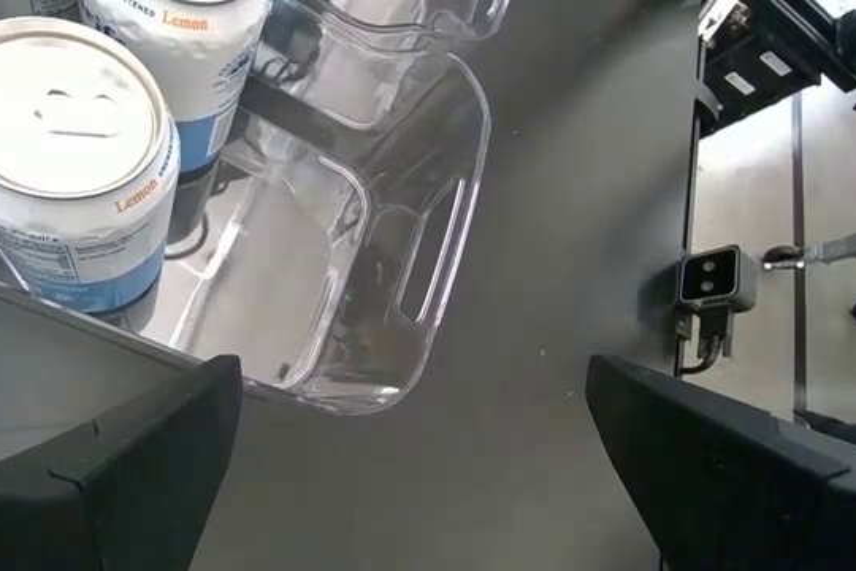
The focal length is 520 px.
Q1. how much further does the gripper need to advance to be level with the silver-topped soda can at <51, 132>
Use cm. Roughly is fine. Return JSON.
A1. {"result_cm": 5}

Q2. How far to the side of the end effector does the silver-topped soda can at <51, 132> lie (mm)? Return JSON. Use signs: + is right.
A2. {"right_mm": -99}

